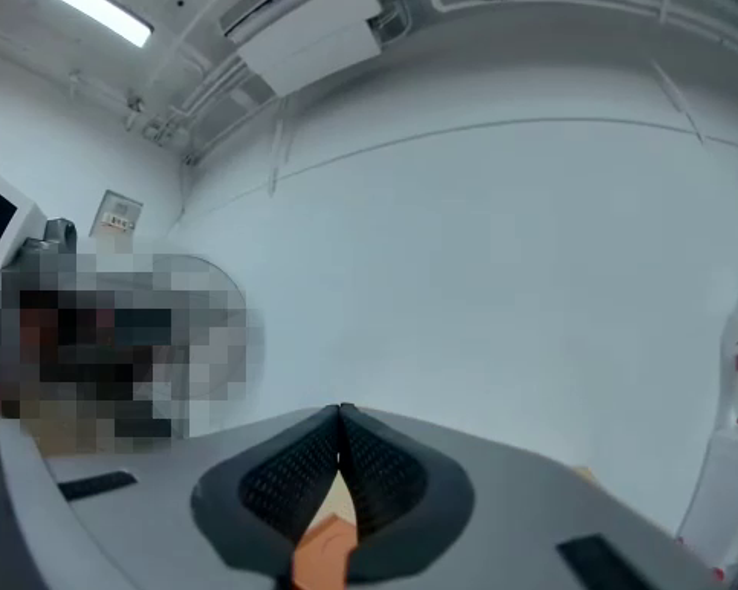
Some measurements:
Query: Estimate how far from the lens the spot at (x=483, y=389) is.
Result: Close to 69 cm.
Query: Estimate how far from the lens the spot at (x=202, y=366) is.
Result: Close to 98 cm.
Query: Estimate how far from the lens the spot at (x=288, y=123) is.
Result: Close to 147 cm.
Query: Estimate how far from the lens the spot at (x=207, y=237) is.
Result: Close to 159 cm.
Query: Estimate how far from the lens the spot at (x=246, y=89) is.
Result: Close to 140 cm.
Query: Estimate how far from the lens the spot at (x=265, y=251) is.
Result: Close to 124 cm.
